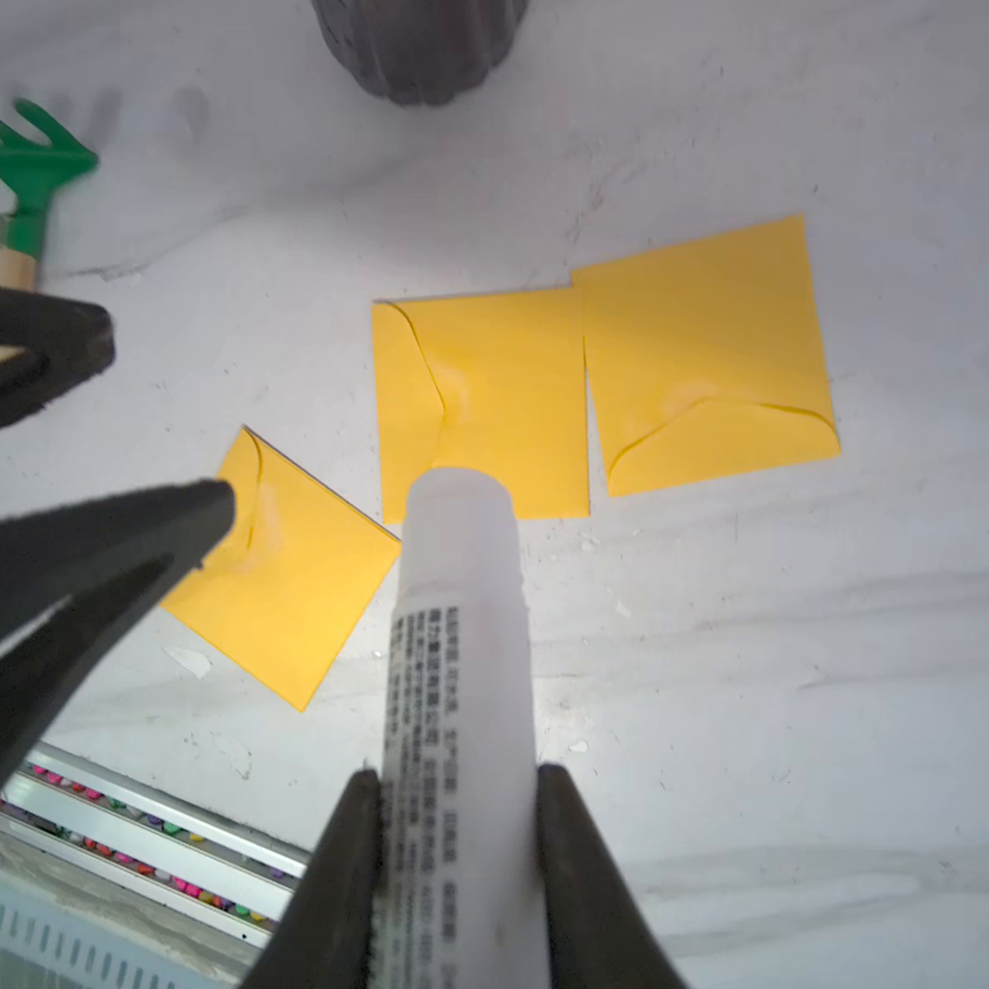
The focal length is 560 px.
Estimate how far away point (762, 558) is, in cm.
27.9
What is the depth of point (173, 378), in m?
0.314
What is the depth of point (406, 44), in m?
0.238
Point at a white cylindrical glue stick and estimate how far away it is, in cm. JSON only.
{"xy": [460, 894], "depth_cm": 6.9}
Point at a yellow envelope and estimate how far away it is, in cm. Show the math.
Pixel: (278, 595)
Endpoints: (216, 647), (330, 491)
Span in pixels = sqrt((330 - 216)^2 + (647 - 491)^2) = 193 px
Physical span: about 11.0 cm
Depth = focal length * physical span / span in pixels = 560 * 11.0 / 193 = 31.9 cm
